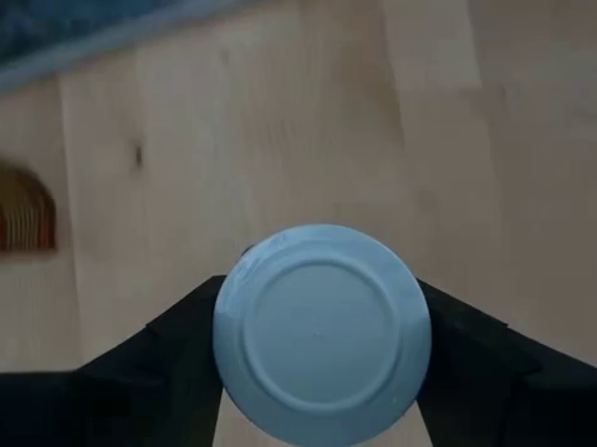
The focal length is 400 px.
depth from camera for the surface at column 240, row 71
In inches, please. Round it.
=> 8in
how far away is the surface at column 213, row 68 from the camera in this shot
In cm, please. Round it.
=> 21cm
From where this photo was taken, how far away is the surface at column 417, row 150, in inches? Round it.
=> 8in
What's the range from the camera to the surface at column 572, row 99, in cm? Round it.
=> 21cm
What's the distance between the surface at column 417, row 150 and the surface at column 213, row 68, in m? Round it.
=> 0.11m
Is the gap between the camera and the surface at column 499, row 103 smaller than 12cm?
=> no
